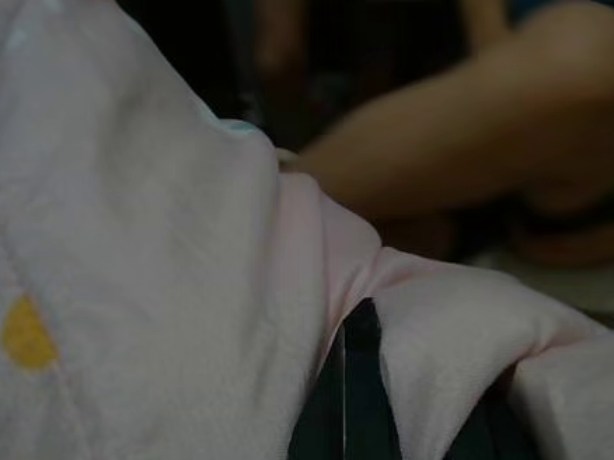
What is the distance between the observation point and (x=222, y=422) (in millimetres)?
81

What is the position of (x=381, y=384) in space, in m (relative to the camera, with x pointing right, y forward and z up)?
(0.010, 0.075, -0.021)

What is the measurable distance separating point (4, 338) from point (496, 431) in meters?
0.077

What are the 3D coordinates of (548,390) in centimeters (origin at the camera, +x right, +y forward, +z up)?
(3.0, 7.0, -2.0)

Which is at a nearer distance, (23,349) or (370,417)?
(370,417)

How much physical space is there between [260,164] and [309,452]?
8.7 centimetres

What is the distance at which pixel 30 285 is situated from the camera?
0.331 ft

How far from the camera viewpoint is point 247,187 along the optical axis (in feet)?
0.438

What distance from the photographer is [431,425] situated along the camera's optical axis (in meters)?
0.070

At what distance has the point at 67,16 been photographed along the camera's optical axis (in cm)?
17.0

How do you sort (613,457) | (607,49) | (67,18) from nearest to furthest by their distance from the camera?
1. (613,457)
2. (67,18)
3. (607,49)

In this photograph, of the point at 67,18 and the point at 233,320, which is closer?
the point at 233,320

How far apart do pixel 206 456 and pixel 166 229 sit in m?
0.050

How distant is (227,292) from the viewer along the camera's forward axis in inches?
4.04

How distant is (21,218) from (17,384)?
3.7 centimetres

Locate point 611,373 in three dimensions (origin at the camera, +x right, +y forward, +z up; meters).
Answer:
(0.038, 0.068, -0.018)

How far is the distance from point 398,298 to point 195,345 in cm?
3.5

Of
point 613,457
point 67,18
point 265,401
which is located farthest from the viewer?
point 67,18

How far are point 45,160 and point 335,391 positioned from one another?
87 mm

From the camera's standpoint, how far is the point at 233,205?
0.127 metres

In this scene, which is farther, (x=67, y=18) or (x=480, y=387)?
(x=67, y=18)

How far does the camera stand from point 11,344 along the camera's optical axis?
94 millimetres

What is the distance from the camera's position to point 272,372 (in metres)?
0.089
